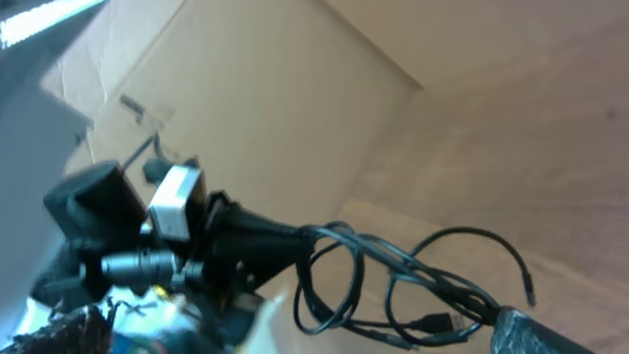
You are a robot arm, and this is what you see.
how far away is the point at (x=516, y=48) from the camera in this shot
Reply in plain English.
I'd estimate 713 mm.
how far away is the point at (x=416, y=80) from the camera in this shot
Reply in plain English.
I'd estimate 1039 mm.
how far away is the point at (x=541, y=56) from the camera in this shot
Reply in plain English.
I'd estimate 690 mm.
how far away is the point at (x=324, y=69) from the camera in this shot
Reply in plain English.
I'd estimate 1138 mm.
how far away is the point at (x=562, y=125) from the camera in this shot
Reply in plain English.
I'd estimate 549 mm.
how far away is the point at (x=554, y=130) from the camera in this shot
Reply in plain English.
I'd estimate 557 mm.
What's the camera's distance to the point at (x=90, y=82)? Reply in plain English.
It's about 974 mm away.
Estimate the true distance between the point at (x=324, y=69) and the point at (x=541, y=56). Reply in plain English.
That's roughly 594 mm.
